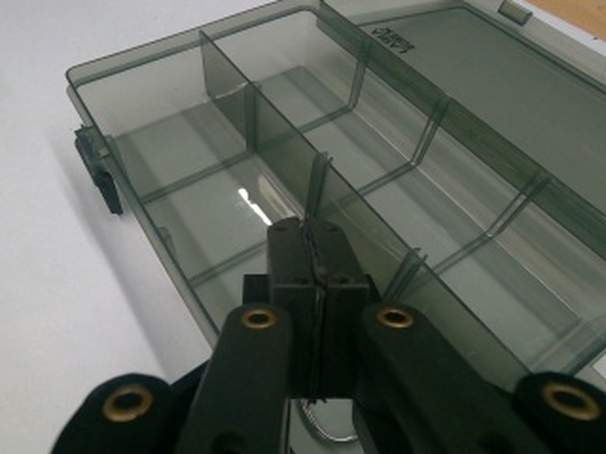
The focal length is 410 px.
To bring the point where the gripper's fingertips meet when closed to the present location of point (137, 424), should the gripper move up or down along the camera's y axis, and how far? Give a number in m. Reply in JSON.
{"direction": "down", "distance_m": 0.019}

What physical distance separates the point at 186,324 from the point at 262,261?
3.9 cm

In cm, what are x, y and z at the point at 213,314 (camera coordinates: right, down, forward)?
(-3.5, 3.4, 15.6)

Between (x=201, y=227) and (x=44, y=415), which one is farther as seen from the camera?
(x=201, y=227)

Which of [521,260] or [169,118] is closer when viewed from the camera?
[521,260]

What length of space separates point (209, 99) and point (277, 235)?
14.6 cm

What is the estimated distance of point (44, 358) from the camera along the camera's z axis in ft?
0.464

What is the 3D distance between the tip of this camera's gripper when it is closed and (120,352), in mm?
84

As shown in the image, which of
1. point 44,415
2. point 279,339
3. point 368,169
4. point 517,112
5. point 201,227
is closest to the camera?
point 279,339

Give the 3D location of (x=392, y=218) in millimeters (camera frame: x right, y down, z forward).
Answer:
(40, -4, 188)

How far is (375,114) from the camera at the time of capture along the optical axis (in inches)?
8.43

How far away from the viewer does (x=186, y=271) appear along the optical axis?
0.542 feet

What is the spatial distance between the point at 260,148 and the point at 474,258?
0.348 ft

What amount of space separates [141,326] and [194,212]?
0.055 m

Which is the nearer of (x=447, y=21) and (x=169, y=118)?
(x=169, y=118)

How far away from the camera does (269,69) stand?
231 millimetres

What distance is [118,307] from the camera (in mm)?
155

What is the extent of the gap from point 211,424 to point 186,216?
0.458ft

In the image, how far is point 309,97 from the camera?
22.9cm

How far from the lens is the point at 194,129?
20.9 centimetres

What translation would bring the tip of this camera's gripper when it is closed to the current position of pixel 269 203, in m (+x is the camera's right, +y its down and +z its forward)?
(-0.014, -0.017, 0.075)

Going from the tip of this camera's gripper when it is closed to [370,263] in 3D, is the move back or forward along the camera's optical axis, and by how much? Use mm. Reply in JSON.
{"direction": "forward", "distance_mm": 40}

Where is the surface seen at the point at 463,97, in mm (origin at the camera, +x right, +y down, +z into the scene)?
(89, -73, 239)

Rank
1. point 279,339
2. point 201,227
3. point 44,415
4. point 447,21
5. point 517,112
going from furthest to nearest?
point 447,21 → point 517,112 → point 201,227 → point 44,415 → point 279,339

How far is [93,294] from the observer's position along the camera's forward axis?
0.157 meters

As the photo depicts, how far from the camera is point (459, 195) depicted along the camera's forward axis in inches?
7.64

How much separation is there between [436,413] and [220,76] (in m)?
0.177
